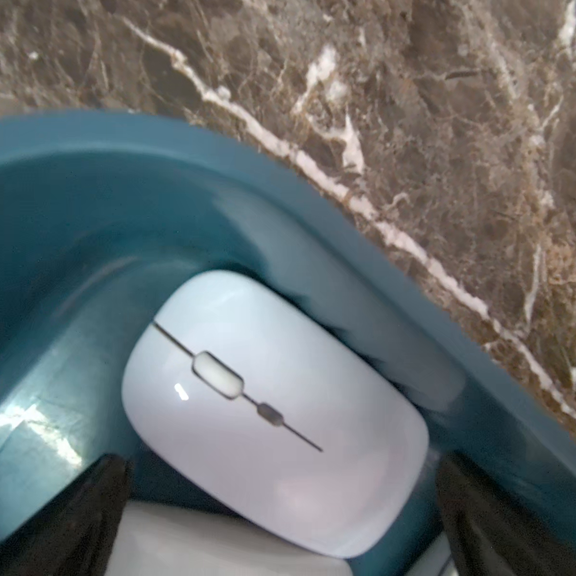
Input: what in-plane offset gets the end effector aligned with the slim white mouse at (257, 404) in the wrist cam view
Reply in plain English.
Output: About 6mm left and 19mm up.
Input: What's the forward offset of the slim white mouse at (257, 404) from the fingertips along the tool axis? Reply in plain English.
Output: Something like 6mm.
